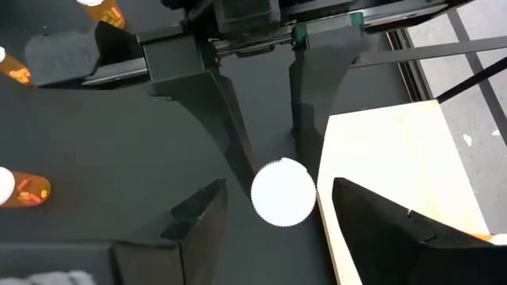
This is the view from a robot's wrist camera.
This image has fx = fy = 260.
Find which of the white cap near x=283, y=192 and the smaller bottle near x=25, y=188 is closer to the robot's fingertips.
The white cap

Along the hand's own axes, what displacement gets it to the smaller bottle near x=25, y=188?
Left: 272 mm / down: 94 mm / forward: 157 mm

